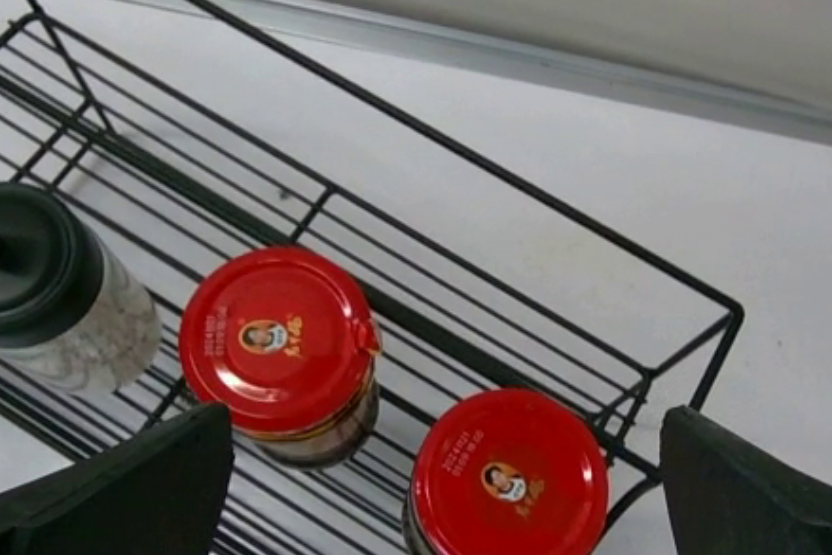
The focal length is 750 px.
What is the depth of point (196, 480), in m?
0.131
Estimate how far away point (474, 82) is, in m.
0.620
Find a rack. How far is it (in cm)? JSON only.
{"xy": [107, 152], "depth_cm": 55.7}
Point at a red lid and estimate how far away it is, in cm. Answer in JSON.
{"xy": [512, 472], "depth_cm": 24.7}
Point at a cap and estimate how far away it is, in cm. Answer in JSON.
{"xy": [6, 266], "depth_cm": 27.5}
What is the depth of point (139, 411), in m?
0.507
